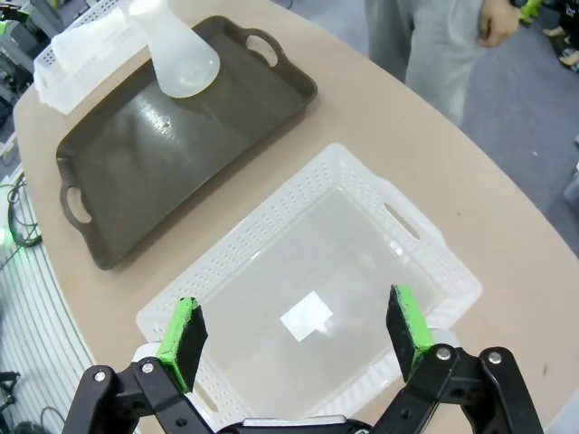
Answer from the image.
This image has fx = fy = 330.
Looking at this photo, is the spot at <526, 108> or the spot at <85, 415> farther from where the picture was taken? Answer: The spot at <526, 108>
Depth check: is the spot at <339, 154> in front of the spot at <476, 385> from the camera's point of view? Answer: No
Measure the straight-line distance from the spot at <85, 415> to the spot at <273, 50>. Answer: 52.4 cm
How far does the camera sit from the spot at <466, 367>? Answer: 8.7 cm
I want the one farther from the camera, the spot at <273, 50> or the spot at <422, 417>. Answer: The spot at <273, 50>
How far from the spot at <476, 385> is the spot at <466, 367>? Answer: 0.7 cm
